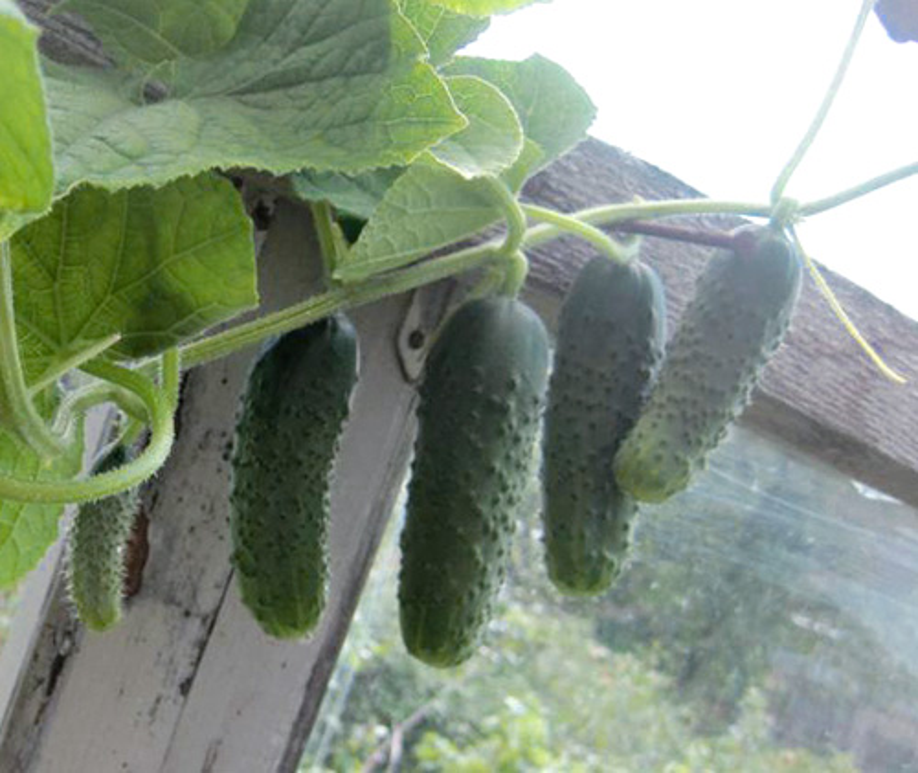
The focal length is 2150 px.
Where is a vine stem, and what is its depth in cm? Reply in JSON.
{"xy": [439, 270], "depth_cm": 63.7}
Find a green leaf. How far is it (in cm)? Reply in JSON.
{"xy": [131, 268], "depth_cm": 55.2}
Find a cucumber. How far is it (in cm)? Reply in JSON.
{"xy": [469, 474], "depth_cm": 59.7}
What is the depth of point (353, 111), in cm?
47.7
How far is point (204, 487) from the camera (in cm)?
72.2
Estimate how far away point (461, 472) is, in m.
0.60
